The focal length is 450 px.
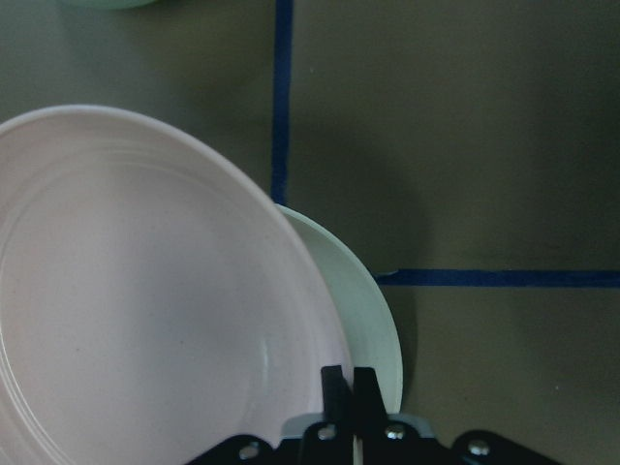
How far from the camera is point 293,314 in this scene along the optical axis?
0.173m

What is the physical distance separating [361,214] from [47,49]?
0.685 feet

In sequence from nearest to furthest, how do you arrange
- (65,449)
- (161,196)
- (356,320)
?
(161,196) < (65,449) < (356,320)

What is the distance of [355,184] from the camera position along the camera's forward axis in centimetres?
26.0

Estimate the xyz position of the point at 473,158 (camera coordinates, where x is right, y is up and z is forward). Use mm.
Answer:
(91, 42, 257)

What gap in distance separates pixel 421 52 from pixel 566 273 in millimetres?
152

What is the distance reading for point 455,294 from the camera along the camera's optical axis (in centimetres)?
26.2

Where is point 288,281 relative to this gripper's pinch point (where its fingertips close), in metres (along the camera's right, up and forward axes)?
(-0.022, 0.039, 0.011)

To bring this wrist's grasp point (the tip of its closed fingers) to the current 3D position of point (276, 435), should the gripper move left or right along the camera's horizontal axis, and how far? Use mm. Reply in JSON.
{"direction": "left", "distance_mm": 27}

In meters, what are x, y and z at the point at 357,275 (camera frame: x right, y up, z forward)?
(0.023, -0.023, 0.239)

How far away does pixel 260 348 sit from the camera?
18.3 centimetres

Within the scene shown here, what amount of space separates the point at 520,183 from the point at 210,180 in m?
0.180

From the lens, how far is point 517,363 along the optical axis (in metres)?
0.264

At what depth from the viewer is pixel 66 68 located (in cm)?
26.3

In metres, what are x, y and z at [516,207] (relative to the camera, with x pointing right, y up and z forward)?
(0.116, 0.014, 0.258)

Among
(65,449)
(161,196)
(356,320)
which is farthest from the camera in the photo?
(356,320)

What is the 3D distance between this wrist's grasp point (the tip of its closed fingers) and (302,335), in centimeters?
2.8

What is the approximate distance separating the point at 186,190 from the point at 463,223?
16.1cm

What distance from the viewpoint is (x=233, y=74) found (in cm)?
25.9

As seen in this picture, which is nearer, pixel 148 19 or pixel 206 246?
pixel 206 246

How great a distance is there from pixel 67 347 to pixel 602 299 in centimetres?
28.1

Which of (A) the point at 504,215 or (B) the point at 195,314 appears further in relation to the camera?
(A) the point at 504,215

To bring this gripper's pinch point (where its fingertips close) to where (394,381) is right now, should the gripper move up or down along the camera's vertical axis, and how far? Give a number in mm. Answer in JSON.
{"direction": "down", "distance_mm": 24}

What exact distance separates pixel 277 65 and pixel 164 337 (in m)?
0.163

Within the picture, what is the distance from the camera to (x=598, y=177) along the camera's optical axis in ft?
0.835

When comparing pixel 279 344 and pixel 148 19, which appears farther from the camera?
pixel 148 19

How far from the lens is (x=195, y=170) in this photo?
169mm
